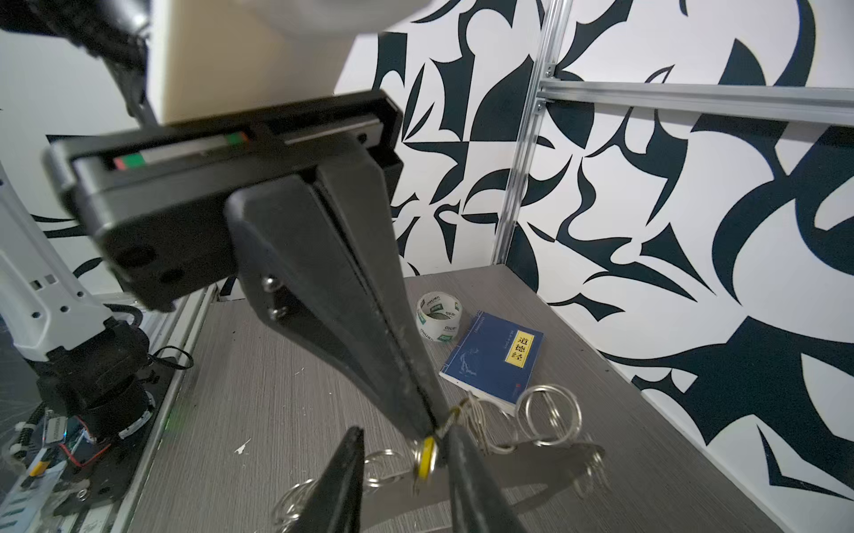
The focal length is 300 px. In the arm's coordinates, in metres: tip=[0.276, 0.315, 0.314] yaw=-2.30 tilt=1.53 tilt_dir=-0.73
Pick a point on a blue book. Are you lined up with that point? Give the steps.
Blue book: at (487, 367)
Where the gripper would land if lowered straight down: (404, 440)
Gap right in the image ≈ 0.159 m
Gap up in the image ≈ 0.302 m
Image right, in the arm's axes = (cos(yaw), sin(yaw)) = (cos(-2.30), sin(-2.30)) = (-0.666, -0.746)
Image up, in the arm's axes = (-sin(yaw), cos(yaw)) = (0.746, -0.666)
Move = gap right * image right + gap up * image up = 0.159 * (-0.666, -0.746) + 0.302 * (0.746, -0.666) = (0.119, -0.320) m
Target = tip + move = (0.276, 0.315) + (0.119, -0.320) = (0.395, -0.005) m
Distance to move = sqrt(0.119^2 + (-0.320)^2) = 0.341 m
Lined up (within 0.02 m)? 0.341 >= 0.02, so no
